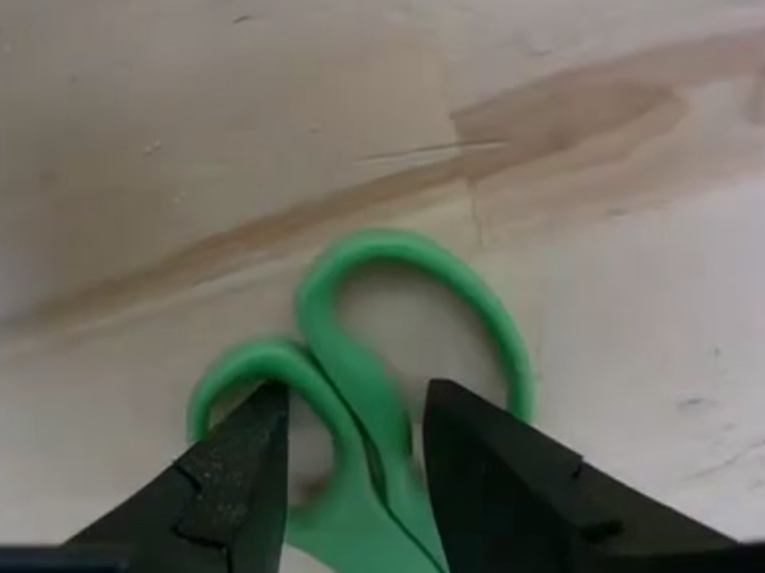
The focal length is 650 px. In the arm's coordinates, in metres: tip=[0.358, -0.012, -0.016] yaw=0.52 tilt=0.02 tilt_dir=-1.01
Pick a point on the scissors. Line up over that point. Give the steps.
Scissors: at (362, 528)
Where the gripper would land: (355, 407)
Gap right in the picture ~ 0.001 m
Gap up in the picture ~ -0.024 m
Picture right, in the arm's axes = (cos(yaw), sin(yaw)) = (cos(0.52), sin(0.52)) = (0.868, 0.497)
Picture up, in the arm's axes = (-sin(yaw), cos(yaw)) = (-0.497, 0.868)
Move = gap right * picture right + gap up * picture up = 0.001 * (0.868, 0.497) + (-0.024) * (-0.497, 0.868) = (0.013, -0.020) m
Target = tip + move = (0.358, -0.012) + (0.013, -0.020) = (0.371, -0.032) m
Length of the move = sqrt(0.013**2 + (-0.020)**2) = 0.024 m
Lined up before the move (within 0.02 m)? 0.024 >= 0.02, so no
